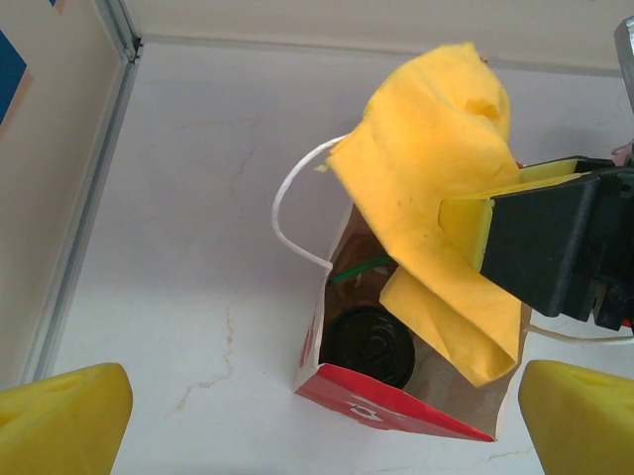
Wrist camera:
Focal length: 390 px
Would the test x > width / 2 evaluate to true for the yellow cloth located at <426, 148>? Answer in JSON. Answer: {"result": "yes"}
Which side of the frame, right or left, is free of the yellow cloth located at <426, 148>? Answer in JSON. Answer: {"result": "left"}
